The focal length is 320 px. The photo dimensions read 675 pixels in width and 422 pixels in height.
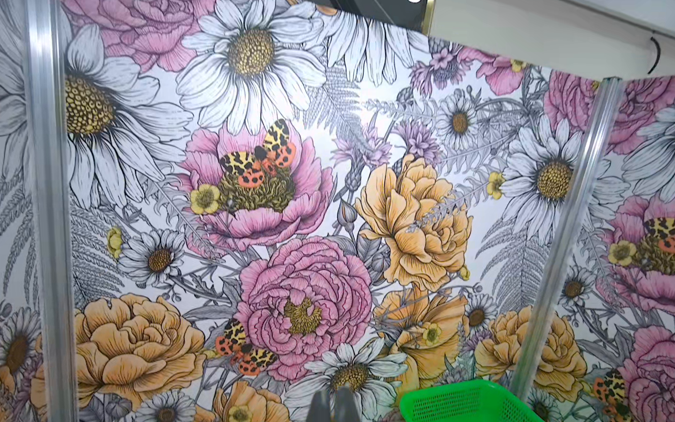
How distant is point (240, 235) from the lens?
27.40 inches

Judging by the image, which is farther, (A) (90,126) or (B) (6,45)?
(A) (90,126)

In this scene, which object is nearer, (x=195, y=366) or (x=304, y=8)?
(x=304, y=8)

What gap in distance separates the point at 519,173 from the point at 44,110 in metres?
1.01

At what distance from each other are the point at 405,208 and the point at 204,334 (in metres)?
0.55

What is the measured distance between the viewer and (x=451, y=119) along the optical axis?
2.544 ft

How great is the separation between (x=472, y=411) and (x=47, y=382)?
1.05m

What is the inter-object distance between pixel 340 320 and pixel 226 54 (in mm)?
604

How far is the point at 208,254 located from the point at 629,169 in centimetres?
100.9

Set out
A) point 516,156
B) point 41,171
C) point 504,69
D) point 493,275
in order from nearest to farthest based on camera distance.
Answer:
1. point 41,171
2. point 504,69
3. point 516,156
4. point 493,275

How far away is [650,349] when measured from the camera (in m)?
0.71

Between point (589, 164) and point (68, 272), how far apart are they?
123.7 centimetres

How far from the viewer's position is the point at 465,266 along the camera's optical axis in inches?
34.28

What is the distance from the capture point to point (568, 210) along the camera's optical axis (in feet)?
2.95

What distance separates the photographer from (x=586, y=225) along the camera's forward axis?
0.88m

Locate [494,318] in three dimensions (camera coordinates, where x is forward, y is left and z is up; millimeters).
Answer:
(935, -461, -296)

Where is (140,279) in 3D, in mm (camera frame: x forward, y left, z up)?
(656, 409, -133)

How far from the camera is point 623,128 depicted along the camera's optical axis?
81.6 cm

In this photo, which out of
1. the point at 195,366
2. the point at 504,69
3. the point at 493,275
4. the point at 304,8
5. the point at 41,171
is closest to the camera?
the point at 41,171

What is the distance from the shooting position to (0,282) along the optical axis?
472 millimetres

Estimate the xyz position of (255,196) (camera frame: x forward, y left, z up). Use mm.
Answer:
(689, 176, 28)

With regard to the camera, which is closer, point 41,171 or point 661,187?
point 41,171

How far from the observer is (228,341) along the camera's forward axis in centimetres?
73.5
